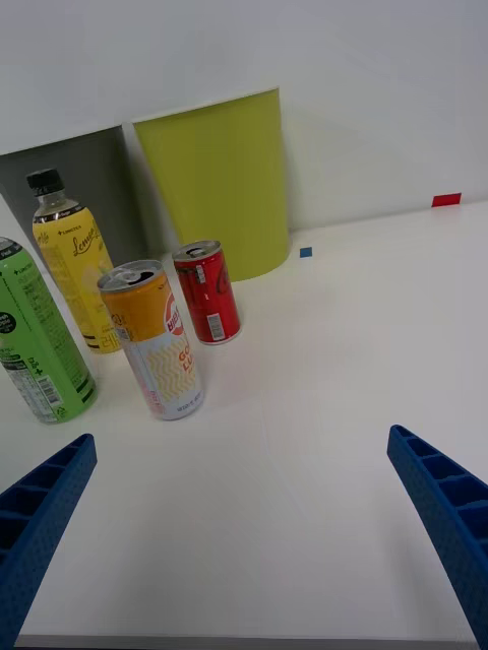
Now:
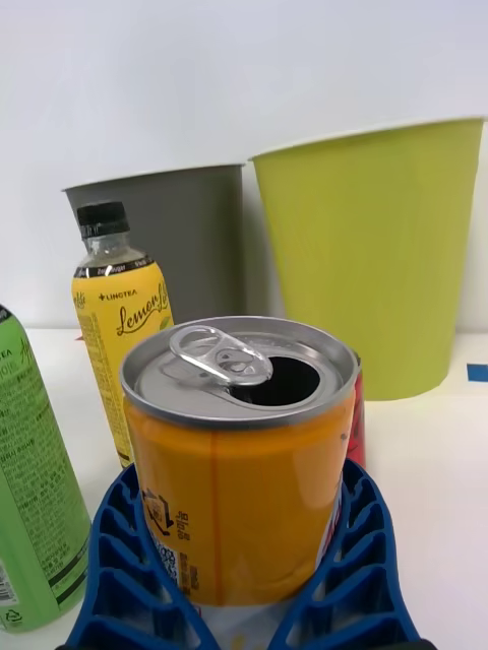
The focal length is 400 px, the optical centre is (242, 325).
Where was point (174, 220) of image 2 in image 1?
[81, 176]
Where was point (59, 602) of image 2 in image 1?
[83, 401]
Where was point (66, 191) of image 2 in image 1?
out of view
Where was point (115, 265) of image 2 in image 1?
[61, 212]
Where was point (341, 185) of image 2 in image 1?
[195, 140]
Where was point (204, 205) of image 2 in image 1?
[101, 161]
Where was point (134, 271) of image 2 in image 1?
[76, 214]
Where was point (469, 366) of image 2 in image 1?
[301, 249]
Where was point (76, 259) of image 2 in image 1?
out of view
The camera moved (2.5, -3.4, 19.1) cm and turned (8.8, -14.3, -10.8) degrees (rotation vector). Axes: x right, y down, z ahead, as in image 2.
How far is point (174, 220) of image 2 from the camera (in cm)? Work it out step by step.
Match in image 1: (81, 176)
Lens distortion: small
With the camera's turn undone = (81, 176) rotated by (-8.8, 14.3, 10.8) degrees = (214, 233)
Parallax in x = 214 - 174 = 40 px
Pixels from centre = 214 - 242 = -28 px
Depth = (focal length * move right - pixels from centre * move ahead) / parallax = (400 * 2.5 - (-28) * 19.1) / 40 = (1000 - (-534.8)) / 40 = 1534.8 / 40 = 38.4 cm
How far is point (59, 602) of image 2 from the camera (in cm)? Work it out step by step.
Match in image 1: (83, 401)
Lens distortion: small
With the camera's turn undone = (83, 401) rotated by (-8.8, 14.3, 10.8) degrees = (170, 438)
Parallax in y = 438 - 602 = -164 px
Pixels from centre = 438 - 325 = 113 px
Depth = (focal length * move down - pixels from centre * move ahead) / parallax = (400 * (-3.4) - 113 * 19.1) / (-164) = (-1360 - 2158.3) / (-164) = -3518.3 / (-164) = 21.5 cm
